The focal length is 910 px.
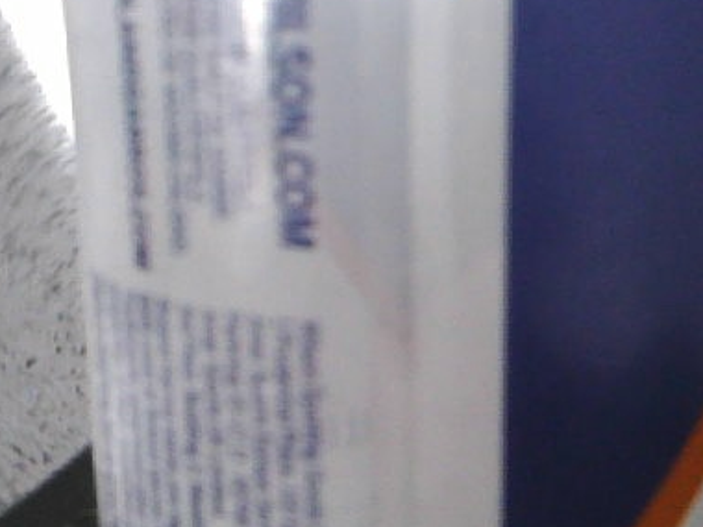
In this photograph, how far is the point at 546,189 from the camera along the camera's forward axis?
2.43 inches

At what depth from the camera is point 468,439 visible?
66 millimetres

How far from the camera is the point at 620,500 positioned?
0.068 metres

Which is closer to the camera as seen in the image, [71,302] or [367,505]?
[367,505]

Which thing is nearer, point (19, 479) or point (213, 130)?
point (213, 130)

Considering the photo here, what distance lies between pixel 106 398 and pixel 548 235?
39 mm

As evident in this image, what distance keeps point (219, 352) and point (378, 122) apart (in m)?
0.021

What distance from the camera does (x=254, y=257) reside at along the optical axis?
65mm

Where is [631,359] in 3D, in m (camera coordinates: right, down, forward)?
(0.021, 0.007, 0.066)

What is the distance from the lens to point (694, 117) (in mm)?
62

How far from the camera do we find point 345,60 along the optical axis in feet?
0.188

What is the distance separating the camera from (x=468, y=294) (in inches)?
2.53

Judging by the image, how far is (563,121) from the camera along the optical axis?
6.0 centimetres

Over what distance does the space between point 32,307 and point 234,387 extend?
158mm

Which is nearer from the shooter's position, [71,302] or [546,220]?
[546,220]

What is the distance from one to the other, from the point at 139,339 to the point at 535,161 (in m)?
0.032

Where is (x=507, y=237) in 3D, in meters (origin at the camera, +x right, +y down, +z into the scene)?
(0.011, -0.002, 0.063)

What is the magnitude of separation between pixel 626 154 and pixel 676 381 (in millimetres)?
18

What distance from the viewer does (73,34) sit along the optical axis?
0.217 ft

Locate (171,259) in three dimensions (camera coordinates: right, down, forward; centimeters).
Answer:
(-1.3, 0.0, 6.7)
